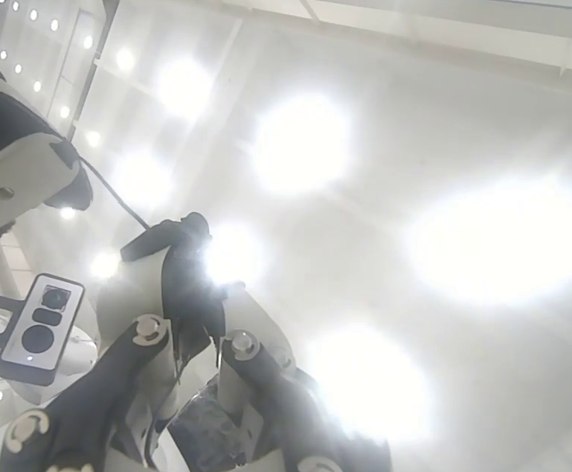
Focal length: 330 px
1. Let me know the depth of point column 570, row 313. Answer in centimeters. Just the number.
386.0
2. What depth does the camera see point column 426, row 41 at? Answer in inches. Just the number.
162.1
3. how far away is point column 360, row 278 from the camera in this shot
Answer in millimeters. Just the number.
4315
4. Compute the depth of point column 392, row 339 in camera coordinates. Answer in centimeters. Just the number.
429.5
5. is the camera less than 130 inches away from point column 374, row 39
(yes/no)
no
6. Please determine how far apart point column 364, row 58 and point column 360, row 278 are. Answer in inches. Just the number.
101.2
